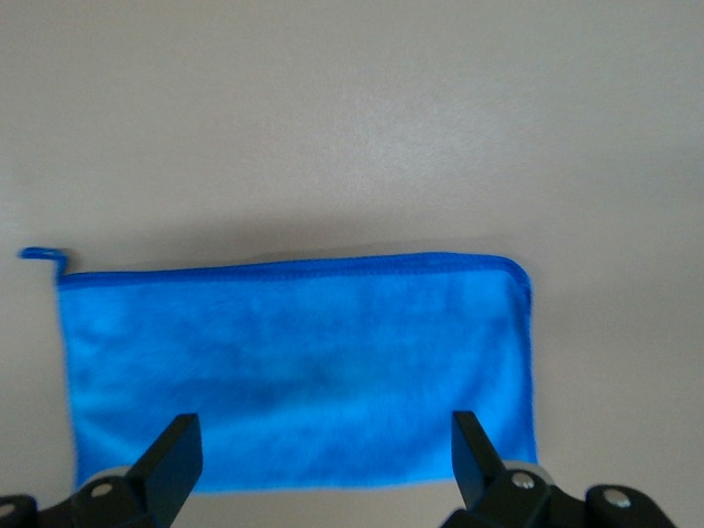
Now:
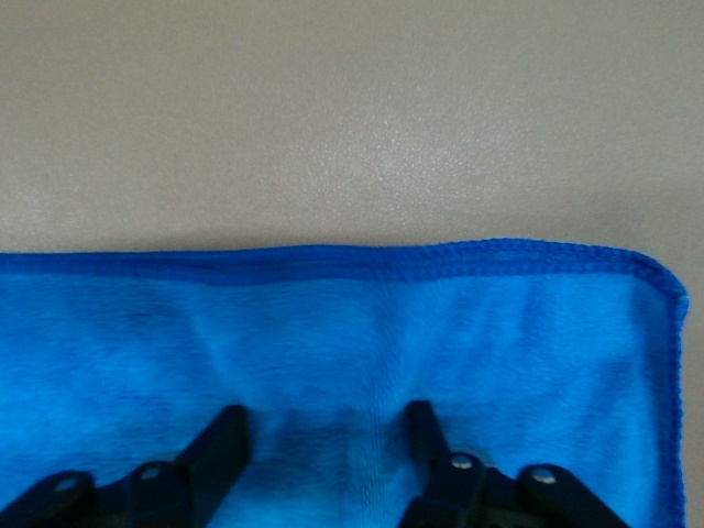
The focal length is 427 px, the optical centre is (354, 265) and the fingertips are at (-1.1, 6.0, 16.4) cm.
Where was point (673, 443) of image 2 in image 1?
[529, 362]
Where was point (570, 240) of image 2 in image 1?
[471, 251]
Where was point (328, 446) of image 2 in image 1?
[332, 367]
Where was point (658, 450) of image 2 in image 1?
[523, 365]
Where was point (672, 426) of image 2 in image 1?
[529, 352]
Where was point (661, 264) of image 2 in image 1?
[519, 264]
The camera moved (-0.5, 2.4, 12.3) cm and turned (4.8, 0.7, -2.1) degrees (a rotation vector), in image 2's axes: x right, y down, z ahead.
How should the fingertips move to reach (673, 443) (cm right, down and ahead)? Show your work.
Match in image 1: (529, 362)
Lens distortion: small
Corrected for the turn = (529, 362) rotated by (-4.8, -0.7, 2.1) degrees = (523, 406)
Parallax in x = 523 − 673 = -150 px
Pixels from centre = 523 − 354 = 169 px
Depth = (focal length × move right − pixels from centre × move ahead) / parallax = (427 × (-0.5) − 169 × 12.3) / (-150) = (-213.5 − 2078.7) / (-150) = -2292.2 / (-150) = 15.3 cm
Right of the camera ≈ 11.6 cm
Down from the camera ≈ 6.5 cm
Offset = (right, down, depth) − fingertips = (11.6, 6.5, 15.3) − (-1.1, 6.0, 16.4) = (12.7, 0.5, -1.1) cm
Between the fingers? no
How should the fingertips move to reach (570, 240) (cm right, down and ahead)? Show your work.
Match in image 1: (471, 251)
Lens distortion: small
Corrected for the turn = (471, 251) rotated by (-4.8, -0.7, 2.1) degrees = (465, 291)
Parallax in x = 465 − 570 = -105 px
Pixels from centre = 465 − 354 = 111 px
Depth = (focal length × move right − pixels from centre × move ahead) / parallax = (427 × (-0.5) − 111 × 12.3) / (-105) = (-213.5 − 1365.3) / (-105) = -1578.8 / (-105) = 15.0 cm
Right of the camera = (x − centre x) × depth / focal length = (570 − 354) × 15.0 / 427 = 7.6 cm
Down from the camera = (y − centre y) × depth / focal length = (240 − 265) × 15.0 / 427 = -0.9 cm
Offset = (right, down, depth) − fingertips = (7.6, -0.9, 15.0) − (-1.1, 6.0, 16.4) = (8.7, -6.9, -1.4) cm
Between the fingers? no
